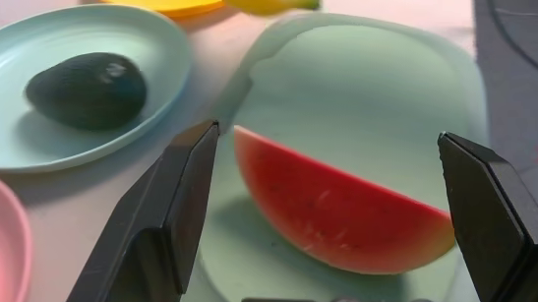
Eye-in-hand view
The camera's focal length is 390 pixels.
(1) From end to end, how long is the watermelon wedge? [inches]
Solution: 3.9
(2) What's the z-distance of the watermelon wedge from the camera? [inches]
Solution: 7.1
